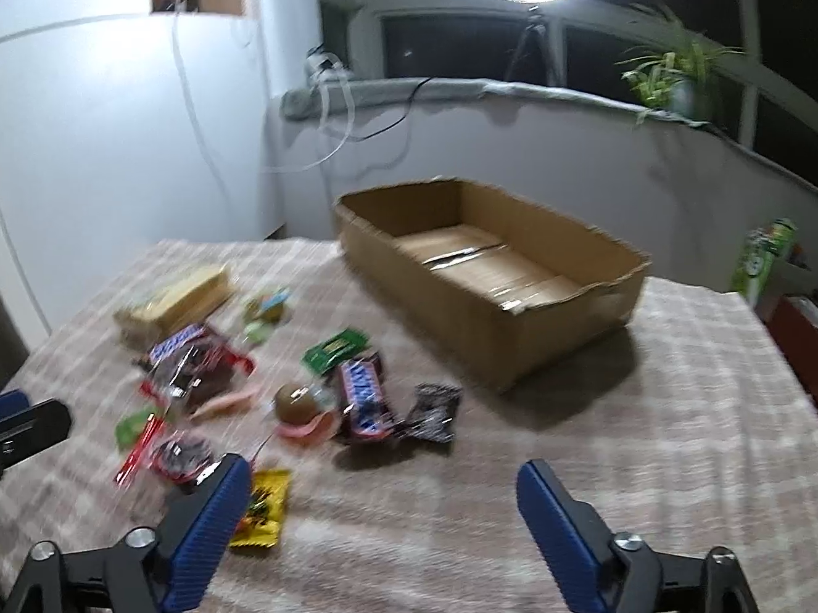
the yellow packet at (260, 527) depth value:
156mm.
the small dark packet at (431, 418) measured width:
24mm.
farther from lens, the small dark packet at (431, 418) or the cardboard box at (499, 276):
The cardboard box.
